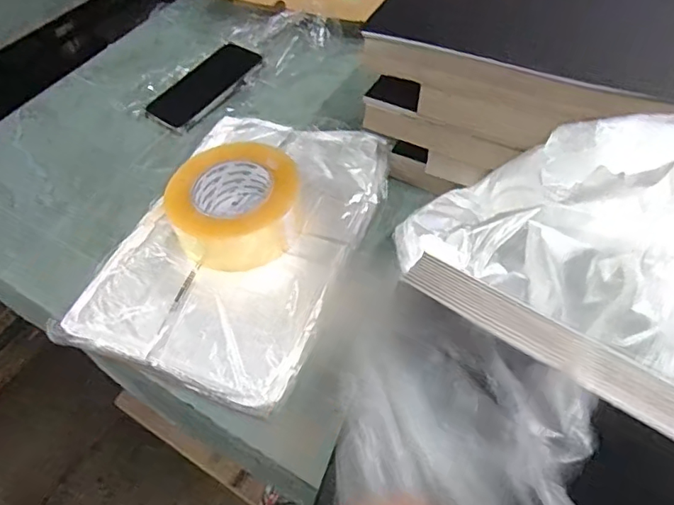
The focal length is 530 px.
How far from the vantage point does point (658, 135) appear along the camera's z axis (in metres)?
0.392

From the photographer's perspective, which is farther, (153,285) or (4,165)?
(4,165)

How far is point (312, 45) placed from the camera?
2.445 feet

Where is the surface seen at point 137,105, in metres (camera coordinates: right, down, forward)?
(-0.275, -0.202, 0.719)

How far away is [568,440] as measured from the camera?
221 millimetres

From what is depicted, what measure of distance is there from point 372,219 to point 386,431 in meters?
0.313

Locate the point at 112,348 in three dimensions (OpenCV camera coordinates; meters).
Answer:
(-0.202, 0.086, 0.481)

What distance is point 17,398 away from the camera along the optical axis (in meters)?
1.460

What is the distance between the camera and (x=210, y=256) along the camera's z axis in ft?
1.716

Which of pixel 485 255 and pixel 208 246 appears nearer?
pixel 485 255

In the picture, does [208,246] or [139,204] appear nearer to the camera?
[208,246]

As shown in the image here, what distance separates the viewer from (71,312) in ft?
1.681

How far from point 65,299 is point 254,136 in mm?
274

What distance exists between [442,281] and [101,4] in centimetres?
149.6

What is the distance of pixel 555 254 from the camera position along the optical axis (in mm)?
410

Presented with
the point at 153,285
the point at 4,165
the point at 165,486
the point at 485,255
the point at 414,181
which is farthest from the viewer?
the point at 165,486

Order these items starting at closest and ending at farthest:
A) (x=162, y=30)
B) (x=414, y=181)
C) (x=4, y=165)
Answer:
(x=414, y=181)
(x=4, y=165)
(x=162, y=30)

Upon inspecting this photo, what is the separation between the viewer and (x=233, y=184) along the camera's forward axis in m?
0.572

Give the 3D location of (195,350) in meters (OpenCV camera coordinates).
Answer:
(-0.124, 0.086, 0.472)

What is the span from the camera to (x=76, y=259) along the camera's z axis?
586 mm

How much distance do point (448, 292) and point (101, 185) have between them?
0.512 metres

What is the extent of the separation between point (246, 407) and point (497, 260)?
23.7cm

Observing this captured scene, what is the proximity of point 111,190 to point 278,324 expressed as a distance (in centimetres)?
30.0
